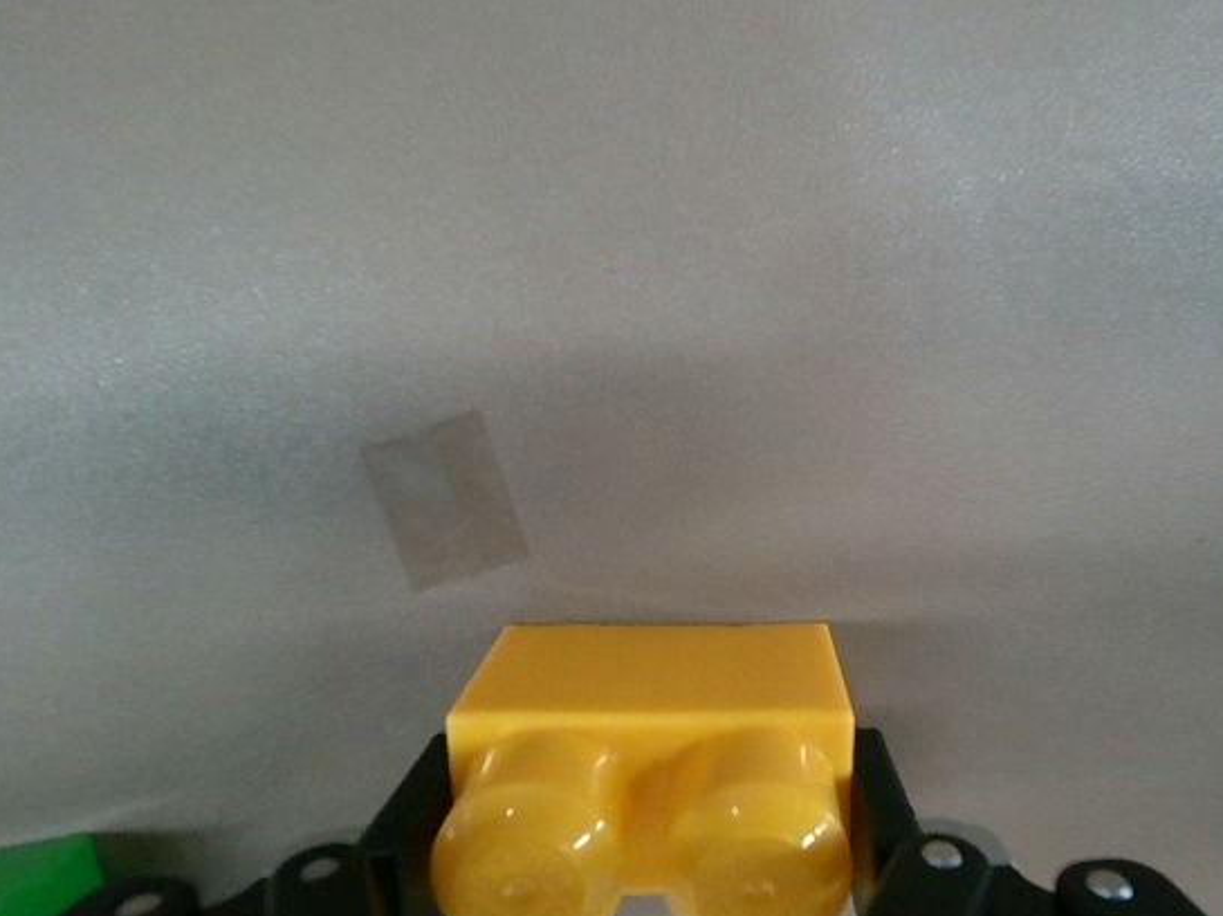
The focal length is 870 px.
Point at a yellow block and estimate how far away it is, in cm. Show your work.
Location: (645, 733)
Endpoints: (455, 793), (848, 789)
Apparent size = √((848 - 455)² + (793 - 789)²) = 393 px
True size ≈ 5.9 cm
Depth = focal length × true size / apparent size = 870 × 5.9 / 393 = 13.1 cm
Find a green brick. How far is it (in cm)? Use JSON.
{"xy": [34, 887], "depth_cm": 16.3}
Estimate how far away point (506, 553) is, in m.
0.168
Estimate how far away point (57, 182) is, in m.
0.157
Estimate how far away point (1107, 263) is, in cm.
16.1
